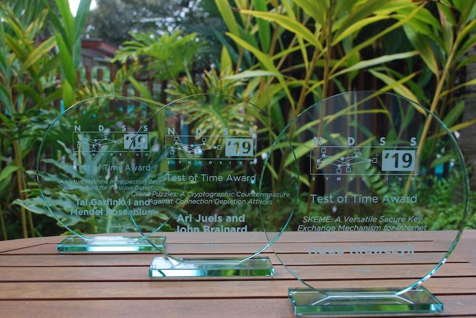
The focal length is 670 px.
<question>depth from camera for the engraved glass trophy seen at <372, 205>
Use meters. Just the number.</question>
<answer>0.596</answer>
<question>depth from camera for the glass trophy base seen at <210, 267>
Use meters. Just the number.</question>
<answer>0.650</answer>
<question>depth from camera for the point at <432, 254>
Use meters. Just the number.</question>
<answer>0.587</answer>
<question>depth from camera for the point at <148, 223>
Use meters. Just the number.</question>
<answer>0.672</answer>
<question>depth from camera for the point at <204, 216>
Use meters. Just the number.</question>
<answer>0.646</answer>
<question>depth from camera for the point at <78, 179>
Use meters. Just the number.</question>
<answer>0.709</answer>
